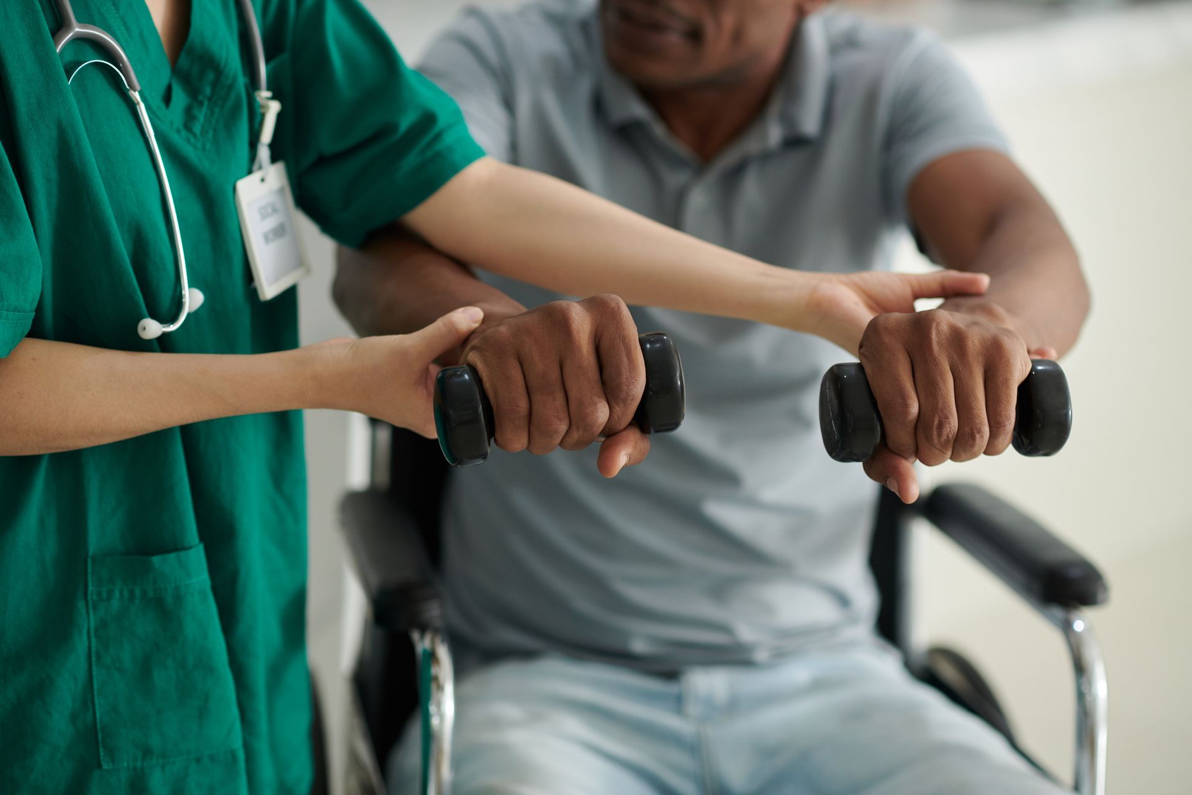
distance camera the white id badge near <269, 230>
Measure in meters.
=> The distance between the lens and the white id badge near <269, 230> is 1.231 meters.
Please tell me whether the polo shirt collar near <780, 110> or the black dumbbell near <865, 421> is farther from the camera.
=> Comparing how far the polo shirt collar near <780, 110> and the black dumbbell near <865, 421> are from the camera, the farther is the polo shirt collar.
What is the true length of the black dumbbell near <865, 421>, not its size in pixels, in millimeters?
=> The longest measurement of the black dumbbell near <865, 421> is around 162 millimeters.
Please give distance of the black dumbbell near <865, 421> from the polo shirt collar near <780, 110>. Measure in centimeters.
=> The actual distance between the black dumbbell near <865, 421> and the polo shirt collar near <780, 110> is close to 60.7 centimeters.
